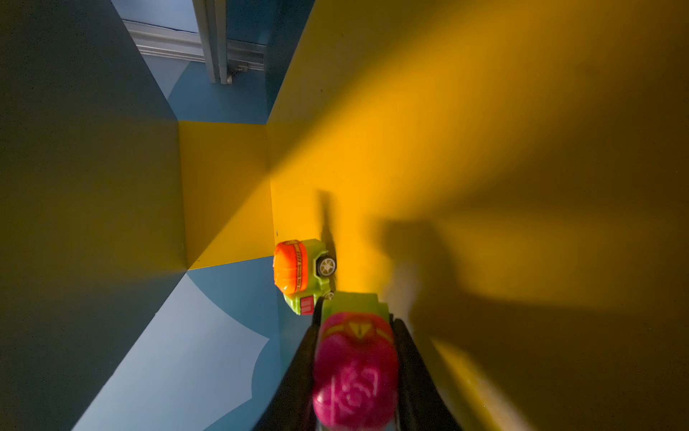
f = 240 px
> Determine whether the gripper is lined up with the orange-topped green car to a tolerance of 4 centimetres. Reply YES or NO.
YES.
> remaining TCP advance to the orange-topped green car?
5.7 centimetres.
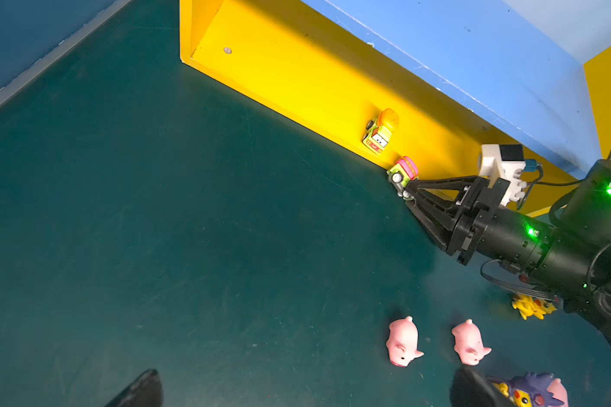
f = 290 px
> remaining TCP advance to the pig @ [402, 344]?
15.4 centimetres.
